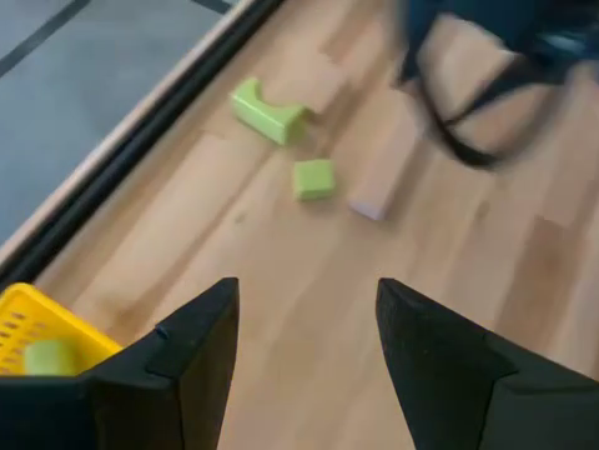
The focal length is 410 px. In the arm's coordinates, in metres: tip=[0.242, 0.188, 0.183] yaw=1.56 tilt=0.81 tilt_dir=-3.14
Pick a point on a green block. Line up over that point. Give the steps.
Green block: pixel (276, 120)
Where the gripper would land: (297, 381)
Offset right in the picture ≈ -0.015 m
Offset up in the picture ≈ 0.210 m
Picture right, in the arm's axes = (cos(yaw), sin(yaw)) = (cos(1.56), sin(1.56)) = (0.011, 1.000)
Picture up, in the arm's axes = (-sin(yaw), cos(yaw)) = (-1.000, 0.011)
Move = offset right * picture right + offset up * picture up = -0.015 * (0.011, 1.000) + 0.210 * (-1.000, 0.011) = (-0.210, -0.013) m
Goal = tip + move = (0.242, 0.188) + (-0.210, -0.013) = (0.032, 0.175) m
Length of the move = sqrt((-0.210)^2 + (-0.013)^2) = 0.210 m
Lined up to begin with (within 0.02 m)? 0.210 >= 0.02, so no
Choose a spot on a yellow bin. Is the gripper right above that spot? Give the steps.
Yellow bin: pixel (26, 318)
Where the gripper would land: (297, 381)
Offset right in the picture ≈ -0.182 m
Offset up in the picture ≈ 0.035 m
Picture right, in the arm's axes = (cos(yaw), sin(yaw)) = (cos(1.56), sin(1.56)) = (0.011, 1.000)
Picture up, in the arm's axes = (-sin(yaw), cos(yaw)) = (-1.000, 0.011)
Move = offset right * picture right + offset up * picture up = -0.182 * (0.011, 1.000) + 0.035 * (-1.000, 0.011) = (-0.037, -0.182) m
Goal = tip + move = (0.242, 0.188) + (-0.037, -0.182) = (0.205, 0.006) m
Length of the move = sqrt((-0.037)^2 + (-0.182)^2) = 0.186 m
Lined up (within 0.02 m)? 0.186 >= 0.02, so no
